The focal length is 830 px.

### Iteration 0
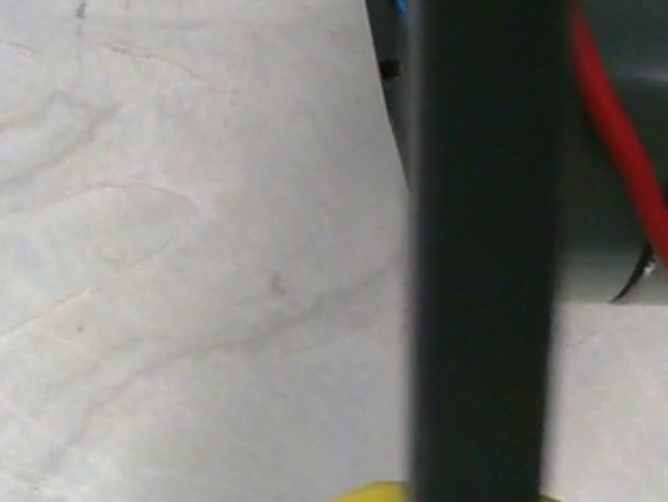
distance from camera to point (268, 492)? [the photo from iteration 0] 14.0 inches

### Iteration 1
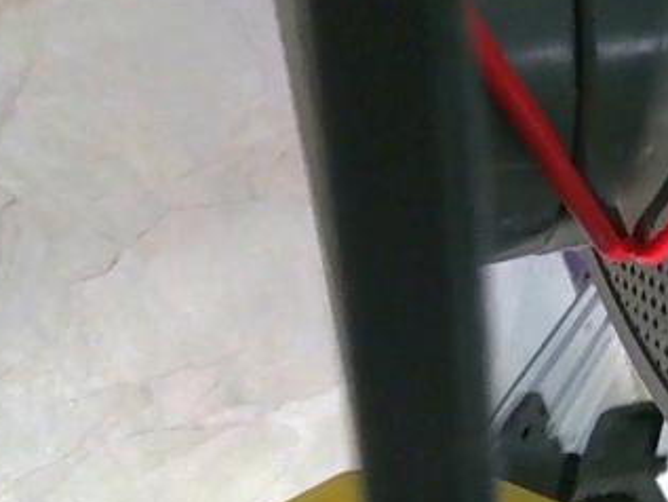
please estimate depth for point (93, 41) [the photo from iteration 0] 15.3 inches

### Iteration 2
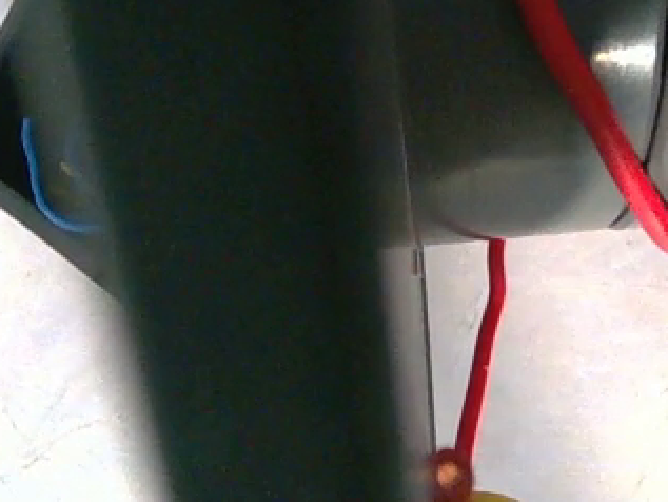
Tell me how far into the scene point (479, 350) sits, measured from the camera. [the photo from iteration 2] 12.4 inches
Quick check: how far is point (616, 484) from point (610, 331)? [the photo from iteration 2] 2.1 inches

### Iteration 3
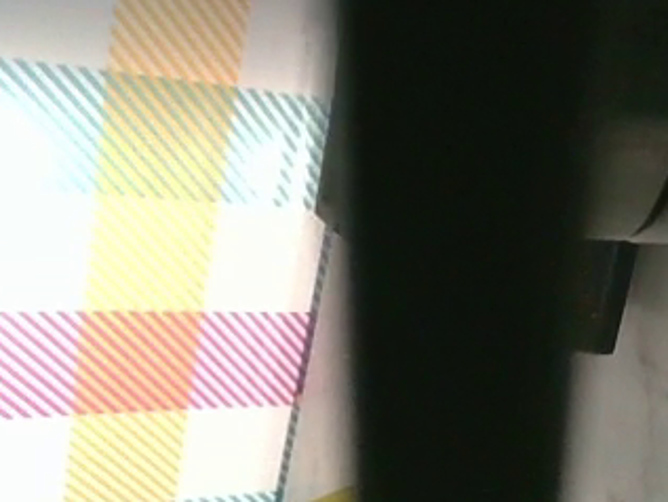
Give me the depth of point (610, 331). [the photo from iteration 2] 11.5 inches

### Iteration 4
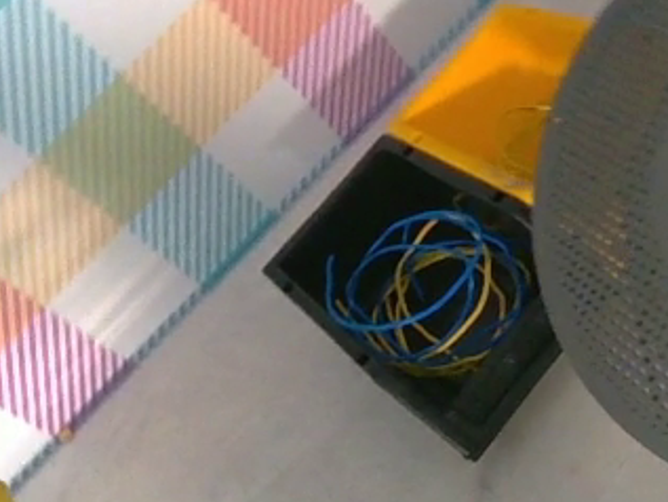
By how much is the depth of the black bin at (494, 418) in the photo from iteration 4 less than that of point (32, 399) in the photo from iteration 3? 8.4 inches
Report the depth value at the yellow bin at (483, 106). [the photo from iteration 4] 21.6 inches
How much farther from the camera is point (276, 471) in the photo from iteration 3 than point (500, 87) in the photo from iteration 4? 7.6 inches
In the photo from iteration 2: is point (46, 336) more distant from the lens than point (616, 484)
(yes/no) Yes
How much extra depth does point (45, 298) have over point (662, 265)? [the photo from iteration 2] 6.2 inches
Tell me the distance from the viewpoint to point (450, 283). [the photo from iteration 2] 12.9 inches
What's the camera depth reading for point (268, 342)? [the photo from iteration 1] 18.6 inches
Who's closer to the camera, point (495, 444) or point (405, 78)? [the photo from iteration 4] Point (495, 444)
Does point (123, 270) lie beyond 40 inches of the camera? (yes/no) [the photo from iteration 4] No
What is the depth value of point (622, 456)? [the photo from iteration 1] 20.1 inches
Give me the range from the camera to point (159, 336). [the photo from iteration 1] 16.5 inches
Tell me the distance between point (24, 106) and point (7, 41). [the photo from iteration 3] 1.7 inches
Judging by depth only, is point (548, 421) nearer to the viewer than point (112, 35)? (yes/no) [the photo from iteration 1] No
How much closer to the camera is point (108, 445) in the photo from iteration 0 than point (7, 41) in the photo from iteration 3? 6.5 inches
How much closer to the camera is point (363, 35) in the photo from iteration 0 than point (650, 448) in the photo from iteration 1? 5.4 inches
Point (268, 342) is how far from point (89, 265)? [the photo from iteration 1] 4.6 inches
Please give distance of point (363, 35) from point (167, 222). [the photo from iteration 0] 4.7 inches
